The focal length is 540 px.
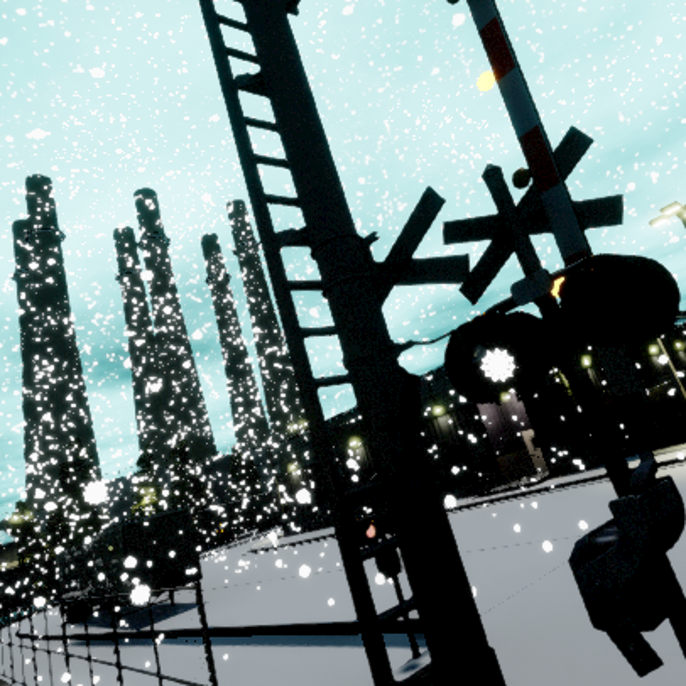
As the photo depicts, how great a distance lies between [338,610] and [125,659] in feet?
29.3

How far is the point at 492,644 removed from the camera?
8.02 m

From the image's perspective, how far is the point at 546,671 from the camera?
21.7 feet

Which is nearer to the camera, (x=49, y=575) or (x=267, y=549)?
(x=267, y=549)

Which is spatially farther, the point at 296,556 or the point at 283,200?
the point at 296,556

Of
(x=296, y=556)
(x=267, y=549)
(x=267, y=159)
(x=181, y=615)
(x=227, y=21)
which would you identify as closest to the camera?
(x=267, y=159)

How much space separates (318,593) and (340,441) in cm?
1356

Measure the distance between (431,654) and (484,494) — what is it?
28051 millimetres

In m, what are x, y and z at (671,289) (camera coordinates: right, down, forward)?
(2.70, -0.46, 4.38)

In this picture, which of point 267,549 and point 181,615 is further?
point 267,549

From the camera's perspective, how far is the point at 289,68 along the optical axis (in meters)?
5.15

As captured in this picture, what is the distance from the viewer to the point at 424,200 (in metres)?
4.75

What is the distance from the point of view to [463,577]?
13.5 feet

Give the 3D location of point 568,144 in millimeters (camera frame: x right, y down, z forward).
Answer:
(2070, -1835, 4795)

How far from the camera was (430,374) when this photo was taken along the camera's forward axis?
35.4 metres

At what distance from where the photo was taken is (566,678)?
6.27 metres

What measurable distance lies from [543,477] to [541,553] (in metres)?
17.5

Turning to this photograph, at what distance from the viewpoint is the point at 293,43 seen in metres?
5.32

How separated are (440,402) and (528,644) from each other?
91.6ft

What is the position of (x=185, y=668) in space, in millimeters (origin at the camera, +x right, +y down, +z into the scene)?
(-3835, 7839, 13899)

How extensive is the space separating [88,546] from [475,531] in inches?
693

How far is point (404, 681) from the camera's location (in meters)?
4.06

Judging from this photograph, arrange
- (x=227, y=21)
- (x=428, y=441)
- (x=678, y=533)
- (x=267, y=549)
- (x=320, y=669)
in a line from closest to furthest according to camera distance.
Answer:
(x=678, y=533) → (x=227, y=21) → (x=320, y=669) → (x=428, y=441) → (x=267, y=549)
